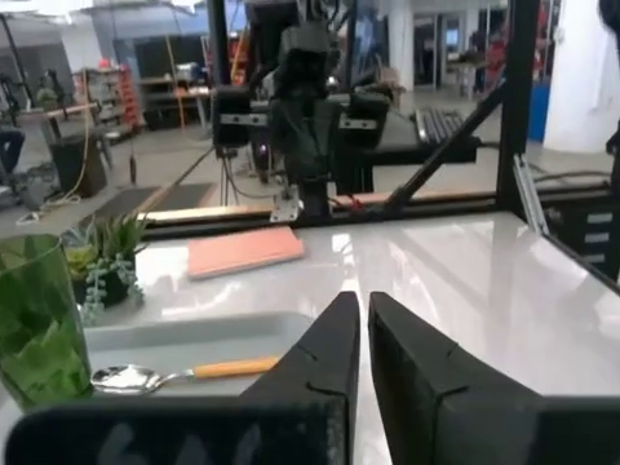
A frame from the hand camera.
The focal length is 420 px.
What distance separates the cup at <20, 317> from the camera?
It's about 34.6 cm away.
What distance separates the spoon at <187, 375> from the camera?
It's about 42.1 cm away.
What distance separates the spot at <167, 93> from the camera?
It's about 495.7 cm away.
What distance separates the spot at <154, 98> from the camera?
It's about 495.4 cm away.
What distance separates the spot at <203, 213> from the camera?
It's about 86.2 cm away.
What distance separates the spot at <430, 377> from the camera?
It's about 6.2 cm away.
